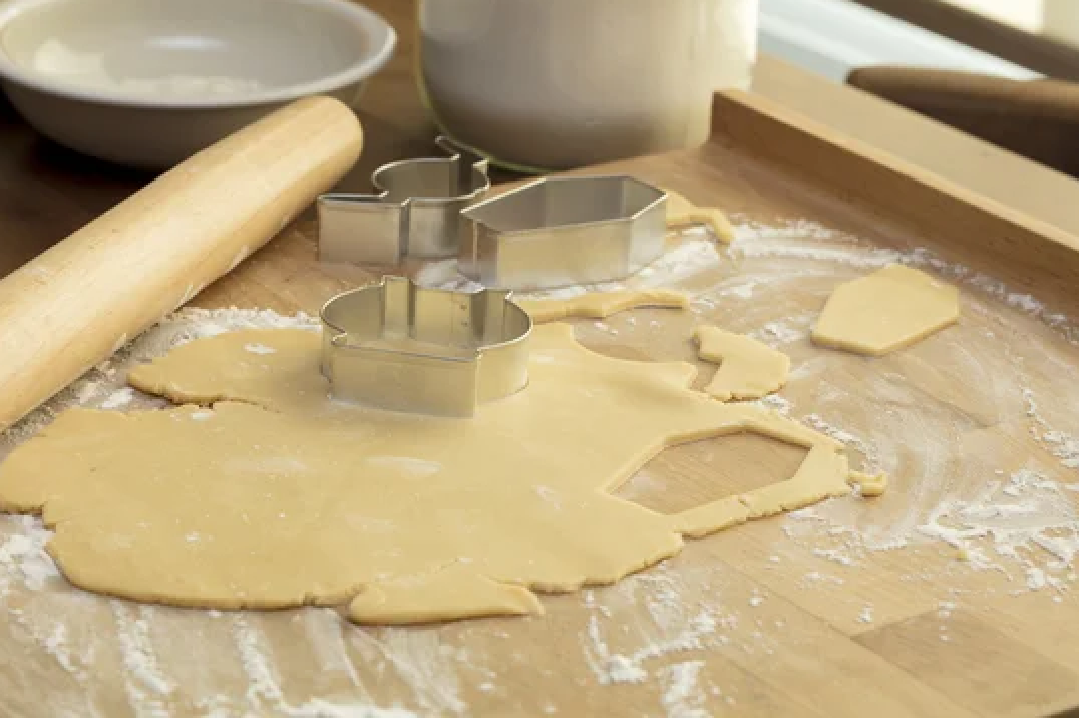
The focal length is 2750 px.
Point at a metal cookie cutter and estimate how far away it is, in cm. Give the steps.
Position in the image: (424, 347)
Endpoints: (323, 343), (530, 351)
Span in pixels = sqrt((530 - 323)**2 + (351 - 343)**2) = 207 px
Real span ~ 7.3 cm
Depth = focal length * real span / span in pixels = 2750 * 7.3 / 207 = 97.0 cm
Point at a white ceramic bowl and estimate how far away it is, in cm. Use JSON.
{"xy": [171, 59], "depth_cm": 127.3}
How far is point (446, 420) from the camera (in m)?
0.953
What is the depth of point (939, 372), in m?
1.009
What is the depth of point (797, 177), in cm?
117.0
